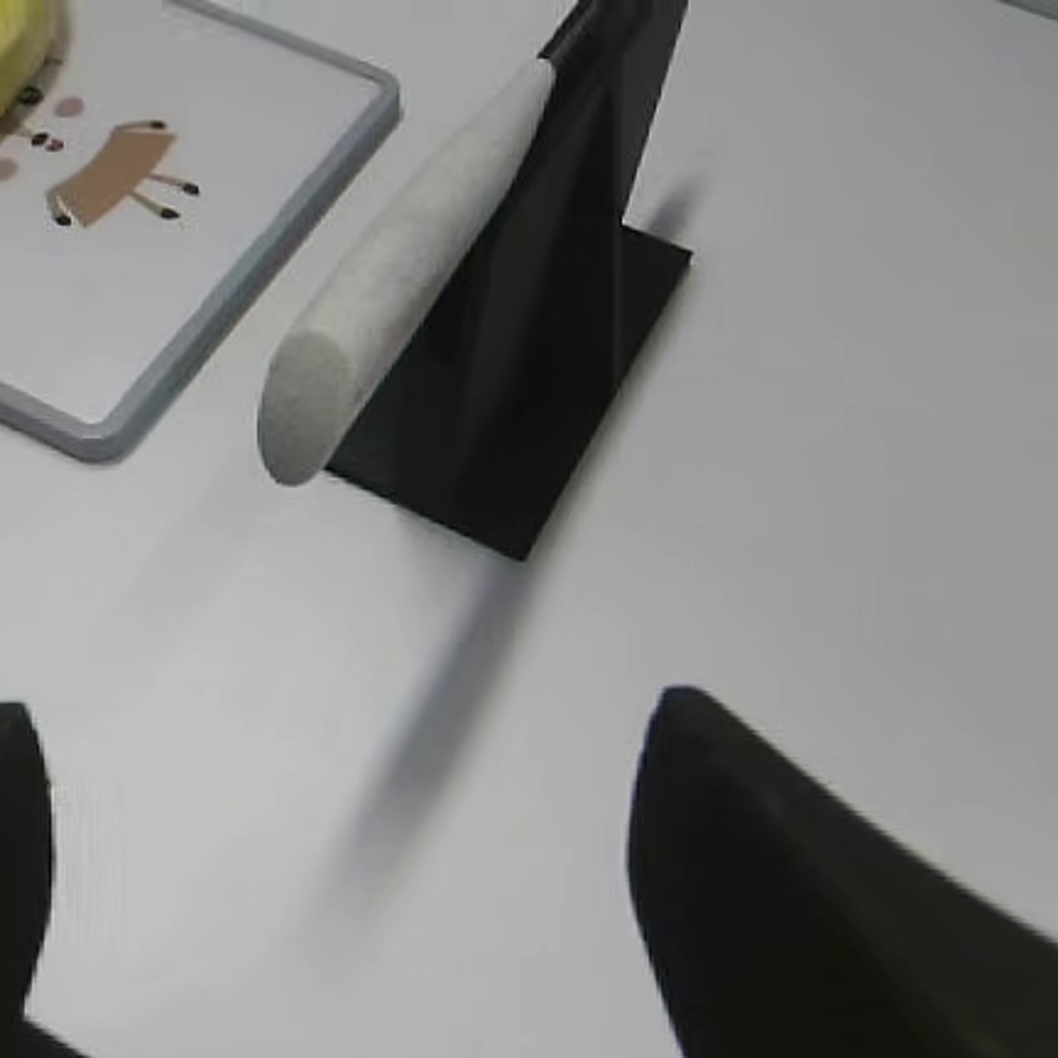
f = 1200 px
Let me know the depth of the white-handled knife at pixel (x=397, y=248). 248 millimetres
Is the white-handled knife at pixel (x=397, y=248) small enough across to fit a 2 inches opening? yes
